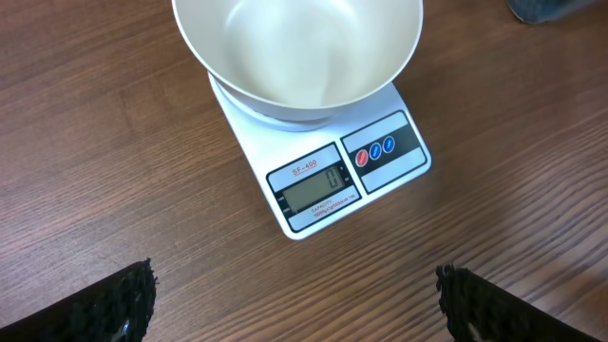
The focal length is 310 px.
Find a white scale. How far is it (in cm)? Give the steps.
Location: (347, 176)
Opposite edges: (249, 160), (394, 87)
Size in pixels = √((394 - 249)² + (160 - 87)²) = 162 px
Real size ≈ 14.9 cm
Depth = focal length · real size / size in pixels = 310 · 14.9 / 162 = 28.5 cm
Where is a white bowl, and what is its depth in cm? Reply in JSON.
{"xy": [294, 47], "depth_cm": 26.4}
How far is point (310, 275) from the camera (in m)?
0.27
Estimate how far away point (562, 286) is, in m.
0.29
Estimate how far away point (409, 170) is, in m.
0.28
